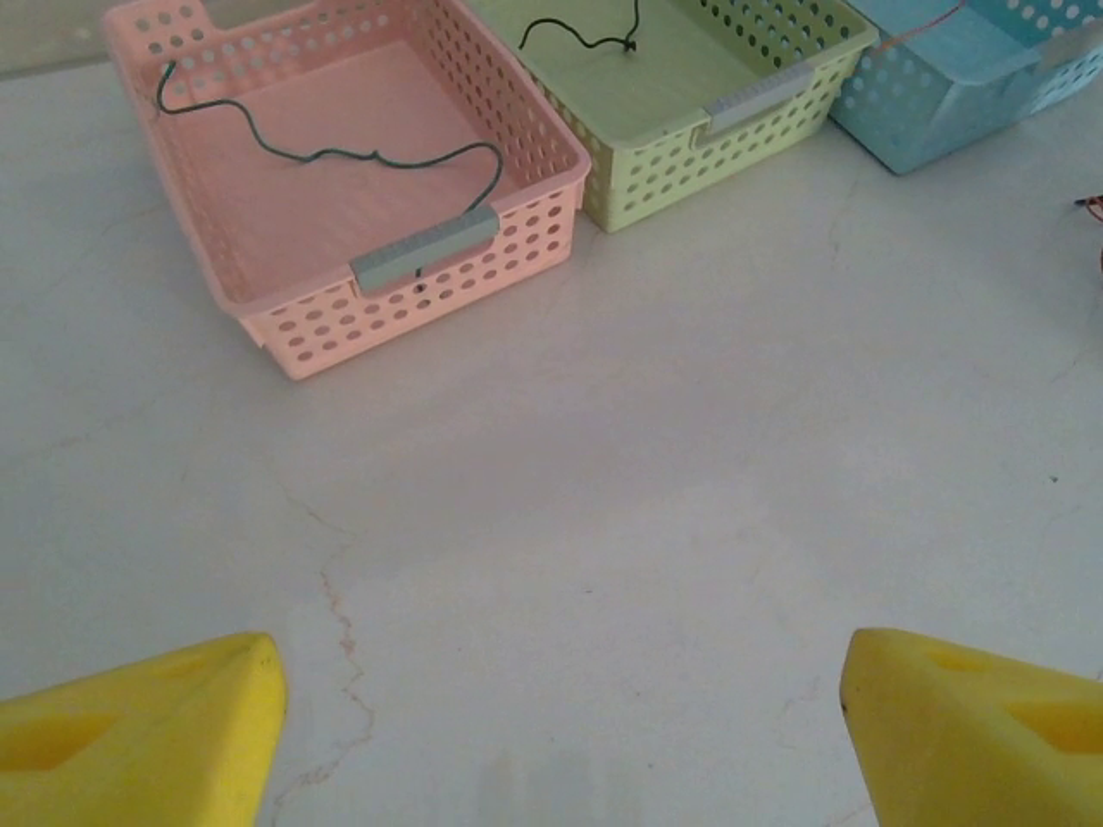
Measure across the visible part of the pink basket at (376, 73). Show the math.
Real span ≈ 21.4 cm
Opposite edges: (174, 208), (510, 58)
Span in pixels = √((510 − 174)² + (208 − 58)²) = 368 px
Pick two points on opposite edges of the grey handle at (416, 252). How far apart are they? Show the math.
Real span ≈ 7.9 cm
Opposite edges: (355, 278), (498, 218)
Span in pixels = √((498 − 355)² + (278 − 218)²) = 155 px
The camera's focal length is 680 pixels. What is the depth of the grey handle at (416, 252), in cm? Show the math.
Depth = focal length × real span ÷ span in pixels = 680 × 7.9 ÷ 155 = 34.7 cm
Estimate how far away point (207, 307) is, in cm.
42.7
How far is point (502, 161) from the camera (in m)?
0.43
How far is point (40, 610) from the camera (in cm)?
34.0
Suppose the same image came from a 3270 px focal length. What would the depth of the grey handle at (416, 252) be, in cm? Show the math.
Depth = focal length × real span ÷ span in pixels = 3270 × 7.9 ÷ 155 = 166.7 cm
